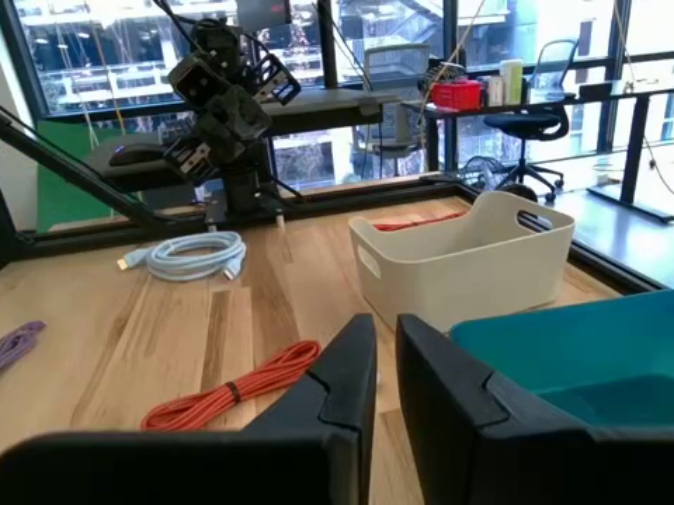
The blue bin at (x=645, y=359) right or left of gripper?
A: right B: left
A
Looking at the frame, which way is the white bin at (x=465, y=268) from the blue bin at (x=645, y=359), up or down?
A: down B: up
B
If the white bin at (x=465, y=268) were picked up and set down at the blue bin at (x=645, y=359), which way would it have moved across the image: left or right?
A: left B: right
B
